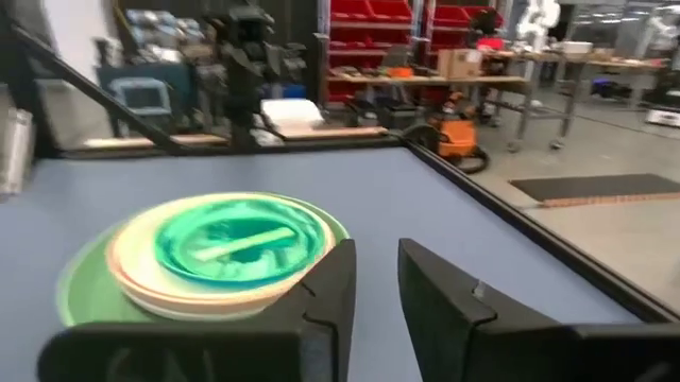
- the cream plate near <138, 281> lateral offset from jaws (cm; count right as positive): -15.0
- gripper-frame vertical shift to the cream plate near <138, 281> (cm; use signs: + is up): -8.3
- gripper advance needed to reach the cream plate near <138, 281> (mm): 103
